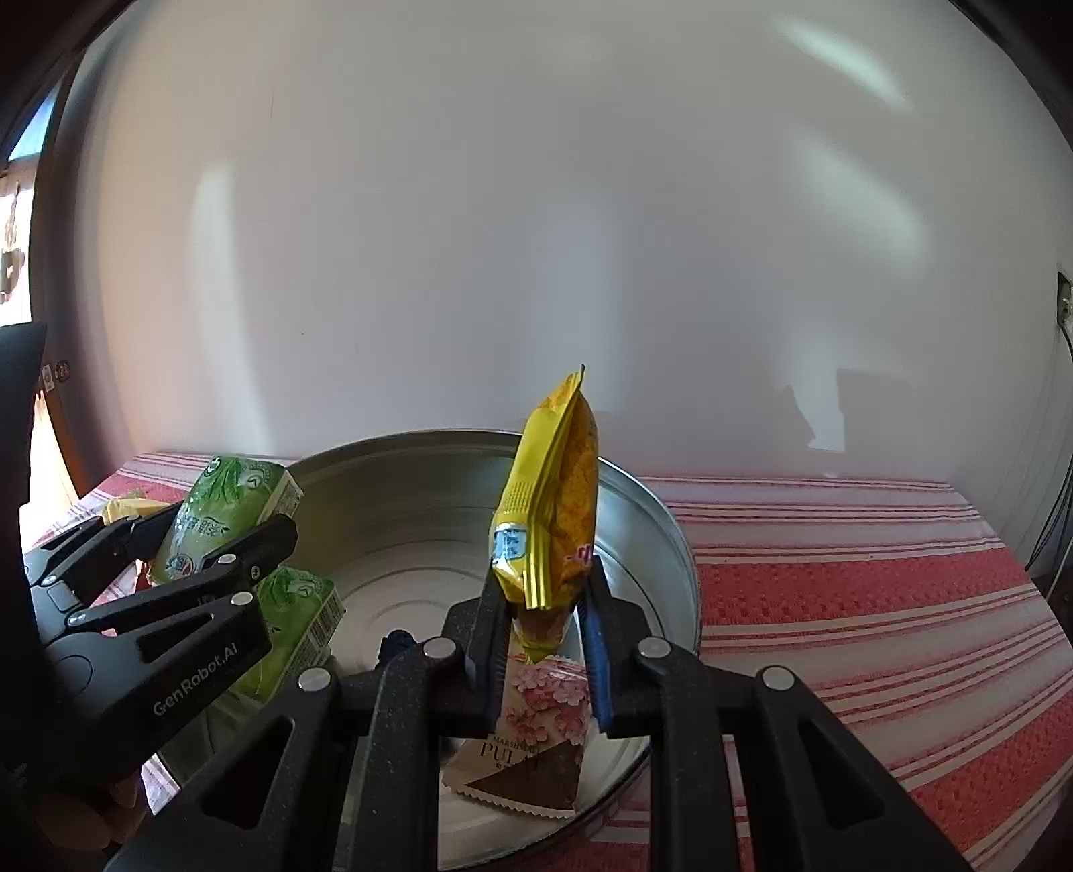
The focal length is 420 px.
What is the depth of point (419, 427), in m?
0.39
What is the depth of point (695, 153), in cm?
23.5
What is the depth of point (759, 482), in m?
0.35
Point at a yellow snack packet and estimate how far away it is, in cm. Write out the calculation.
Pixel: (545, 516)
Edge pixels: (497, 511), (595, 517)
Size in the image = sqrt((595 - 497)^2 + (517 - 511)^2) = 98 px
True size: about 2.5 cm
Distance = focal length * true size / size in the image = 420 * 2.5 / 98 = 10.7 cm
